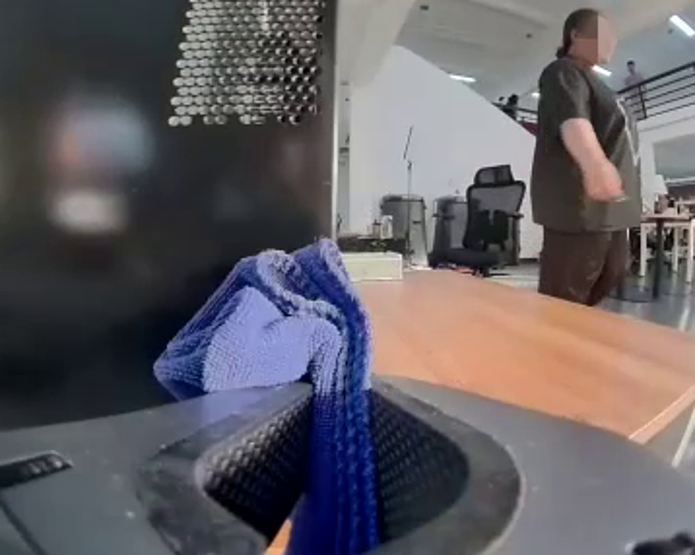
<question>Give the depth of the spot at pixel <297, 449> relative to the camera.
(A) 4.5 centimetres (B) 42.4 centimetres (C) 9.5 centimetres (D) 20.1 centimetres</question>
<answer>(C)</answer>
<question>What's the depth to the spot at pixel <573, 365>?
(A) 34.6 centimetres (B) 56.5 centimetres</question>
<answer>(A)</answer>
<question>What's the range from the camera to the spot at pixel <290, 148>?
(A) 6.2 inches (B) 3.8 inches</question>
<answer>(B)</answer>
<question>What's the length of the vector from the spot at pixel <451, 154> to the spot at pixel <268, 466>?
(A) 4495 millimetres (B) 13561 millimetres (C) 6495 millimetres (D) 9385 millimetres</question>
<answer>(A)</answer>
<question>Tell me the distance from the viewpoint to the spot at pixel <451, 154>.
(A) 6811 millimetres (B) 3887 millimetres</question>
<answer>(B)</answer>
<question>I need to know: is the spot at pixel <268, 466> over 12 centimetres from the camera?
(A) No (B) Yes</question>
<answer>(A)</answer>
